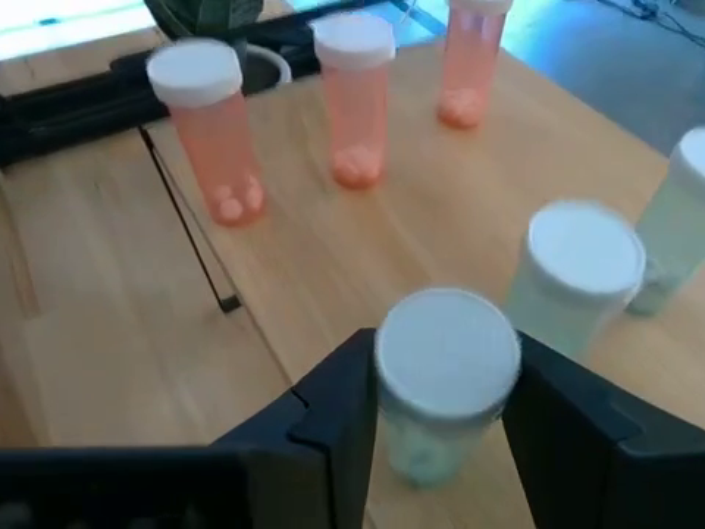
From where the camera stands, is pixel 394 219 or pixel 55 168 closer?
pixel 394 219

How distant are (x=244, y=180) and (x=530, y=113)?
5.79 inches

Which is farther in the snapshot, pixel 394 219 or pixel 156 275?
pixel 156 275

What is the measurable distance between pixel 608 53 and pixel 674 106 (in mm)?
462

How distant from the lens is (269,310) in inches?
6.44

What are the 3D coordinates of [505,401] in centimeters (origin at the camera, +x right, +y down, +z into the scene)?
(2.8, 2.5, 8.3)

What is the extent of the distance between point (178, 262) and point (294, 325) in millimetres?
234

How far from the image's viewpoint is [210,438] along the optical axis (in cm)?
28.4

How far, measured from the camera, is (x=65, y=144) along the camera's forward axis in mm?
446

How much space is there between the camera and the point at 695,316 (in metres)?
0.157

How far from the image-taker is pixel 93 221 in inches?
15.43

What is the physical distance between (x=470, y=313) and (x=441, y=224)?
0.336ft

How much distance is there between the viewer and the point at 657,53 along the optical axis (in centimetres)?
218.5

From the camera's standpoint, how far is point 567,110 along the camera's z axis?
233 millimetres

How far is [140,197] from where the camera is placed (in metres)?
0.407

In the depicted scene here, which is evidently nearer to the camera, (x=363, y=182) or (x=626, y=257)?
(x=626, y=257)

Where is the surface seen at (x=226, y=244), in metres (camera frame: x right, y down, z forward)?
(-0.046, -0.007, 0.182)
